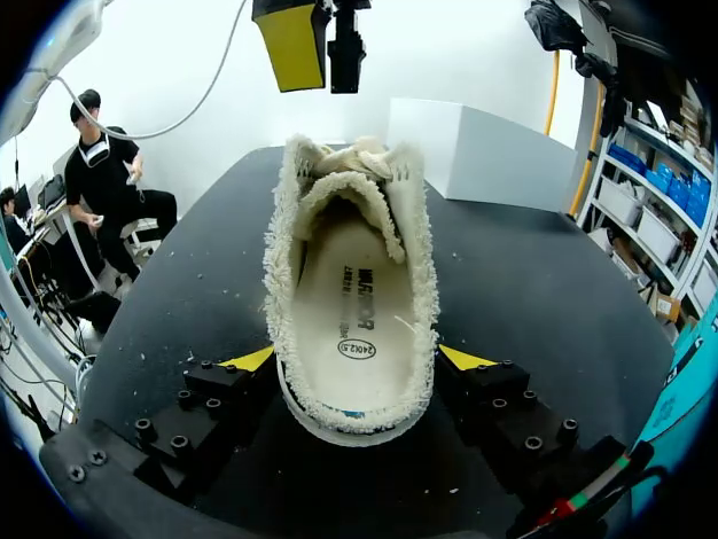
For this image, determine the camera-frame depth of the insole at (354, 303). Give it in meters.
Approximately 0.125 m.
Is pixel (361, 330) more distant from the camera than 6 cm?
Yes.
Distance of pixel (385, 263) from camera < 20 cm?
Yes.
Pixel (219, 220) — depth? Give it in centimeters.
Approximately 24.7 cm.
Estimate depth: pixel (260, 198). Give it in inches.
Approximately 11.6 in.
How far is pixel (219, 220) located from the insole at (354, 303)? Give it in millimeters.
Approximately 216 mm.
